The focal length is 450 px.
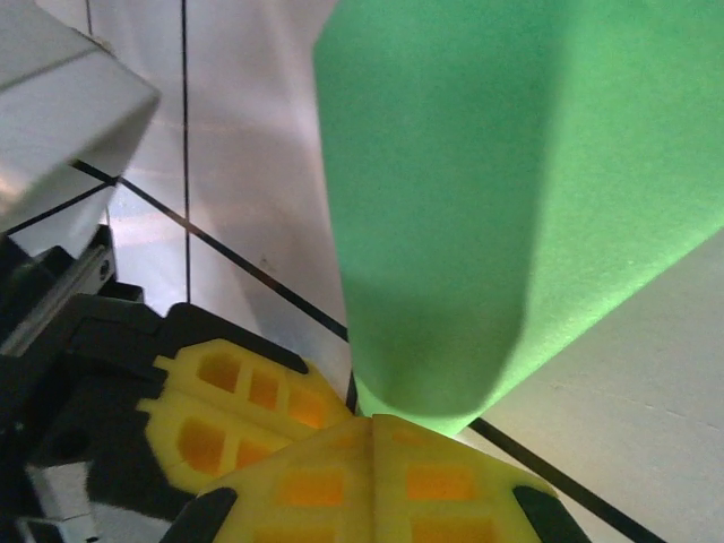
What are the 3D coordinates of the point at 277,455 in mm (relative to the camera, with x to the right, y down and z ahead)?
(-14, 30, 74)

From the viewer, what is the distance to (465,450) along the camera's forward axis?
0.241ft

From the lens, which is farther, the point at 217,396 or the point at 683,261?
the point at 217,396

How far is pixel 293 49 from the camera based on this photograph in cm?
11.3

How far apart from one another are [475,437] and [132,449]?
2.73 inches

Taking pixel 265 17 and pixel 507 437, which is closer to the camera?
pixel 507 437

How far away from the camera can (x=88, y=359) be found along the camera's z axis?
92 millimetres

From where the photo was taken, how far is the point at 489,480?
6.5cm

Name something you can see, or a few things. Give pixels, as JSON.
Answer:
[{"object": "curled green paper", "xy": [498, 192]}]

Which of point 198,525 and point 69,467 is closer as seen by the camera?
point 198,525

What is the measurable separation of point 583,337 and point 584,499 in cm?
3.1

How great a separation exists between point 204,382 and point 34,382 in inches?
1.25

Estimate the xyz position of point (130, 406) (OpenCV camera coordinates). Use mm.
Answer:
(-47, 27, 90)

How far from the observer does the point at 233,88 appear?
13.5cm

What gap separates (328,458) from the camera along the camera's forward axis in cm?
7.2

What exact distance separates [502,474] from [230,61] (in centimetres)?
13.1

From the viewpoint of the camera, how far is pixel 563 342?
0.244 feet

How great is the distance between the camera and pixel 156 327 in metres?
0.10
